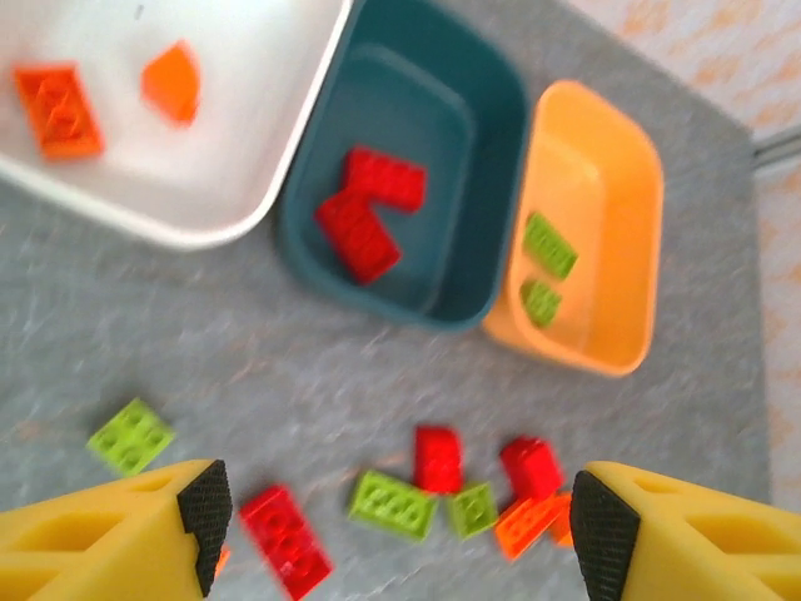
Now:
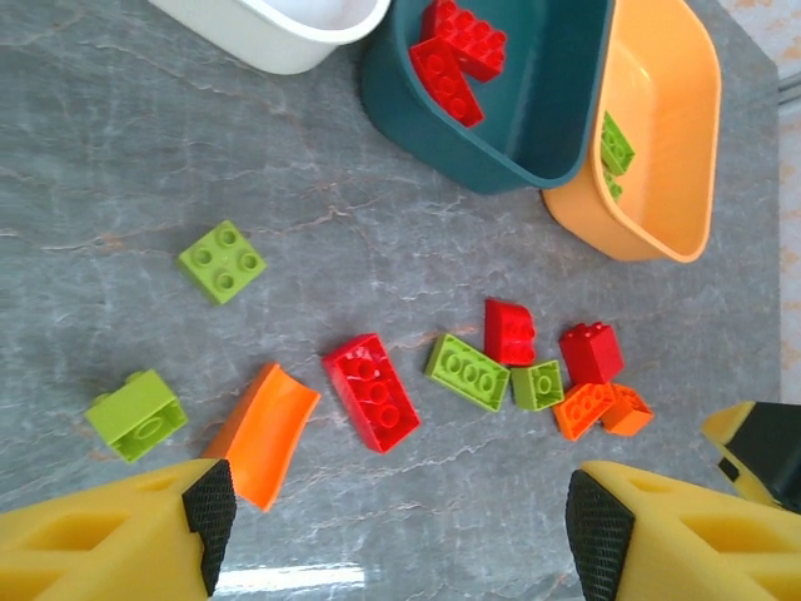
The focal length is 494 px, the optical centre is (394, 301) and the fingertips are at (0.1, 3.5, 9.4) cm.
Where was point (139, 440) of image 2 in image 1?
out of view
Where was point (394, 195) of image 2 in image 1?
[315, 339]
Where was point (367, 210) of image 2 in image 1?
[286, 358]
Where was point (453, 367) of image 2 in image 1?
[376, 502]
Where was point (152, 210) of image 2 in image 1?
[69, 393]
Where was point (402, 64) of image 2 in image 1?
[292, 245]
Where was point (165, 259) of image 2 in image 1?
[82, 437]
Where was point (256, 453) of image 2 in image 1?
out of view
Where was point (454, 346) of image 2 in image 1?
[377, 480]
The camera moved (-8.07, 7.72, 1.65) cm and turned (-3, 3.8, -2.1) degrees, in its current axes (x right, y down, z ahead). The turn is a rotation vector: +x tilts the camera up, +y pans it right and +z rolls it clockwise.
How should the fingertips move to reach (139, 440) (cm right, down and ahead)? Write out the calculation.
In image 1: out of view, so can't triangulate
Estimated depth ≈ 22.9 cm
Right of the camera = (x − centre x) × depth ÷ focal length = (139 − 394) × 22.9 ÷ 494 = -11.8 cm
Down from the camera = (y − centre y) × depth ÷ focal length = (440 − 301) × 22.9 ÷ 494 = 6.4 cm
Offset = (right, down, depth) − fingertips = (-11.8, 6.4, 22.9) − (0.1, 3.5, 9.4) = (-11.9, 2.9, 13.5) cm
Is that point where the fingertips would close? no
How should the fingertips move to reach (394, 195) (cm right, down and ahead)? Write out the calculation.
In image 1: (315, 339)
Lens distortion: small
With the camera's turn undone = (315, 339) rotated by (3, -3.8, 2.1) degrees = (280, 310)
Parallax in y = 310 − 195 = 115 px
Pixels from centre = 310 − 301 = 9 px
Depth = (focal length × move down − pixels from centre × move ahead) ÷ parallax = (494 × 7.72 − 9 × 1.65) ÷ 115 = (3813.68 − 14.85) ÷ 115 = 3798.83 ÷ 115 = 33.0 cm
Right of the camera = (x − centre x) × depth ÷ focal length = (394 − 394) × 33.0 ÷ 494 = 0.0 cm
Down from the camera = (y − centre y) × depth ÷ focal length = (195 − 301) × 33.0 ÷ 494 = -7.1 cm
Offset = (right, down, depth) − fingertips = (0.0, -7.1, 33.0) − (0.1, 3.5, 9.4) = (-0.1, -10.6, 23.6) cm
Is that point where the fingertips would close? no
